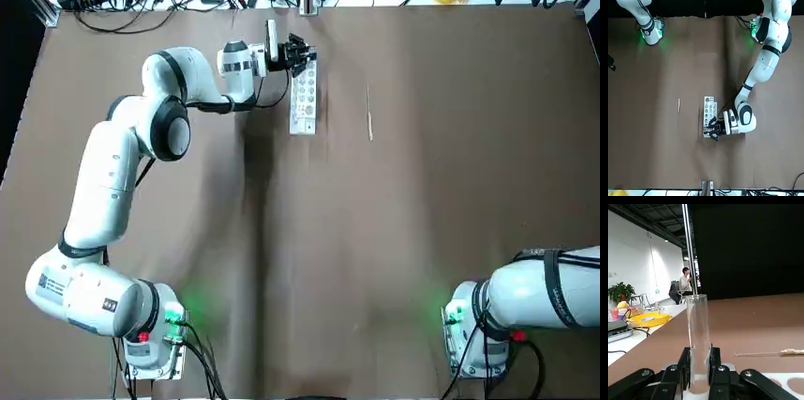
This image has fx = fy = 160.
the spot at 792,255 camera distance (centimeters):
118.5
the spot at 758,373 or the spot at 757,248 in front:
spot at 758,373
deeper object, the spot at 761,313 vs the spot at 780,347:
spot at 761,313
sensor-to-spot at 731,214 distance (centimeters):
121.0
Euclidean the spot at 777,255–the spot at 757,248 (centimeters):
16.8
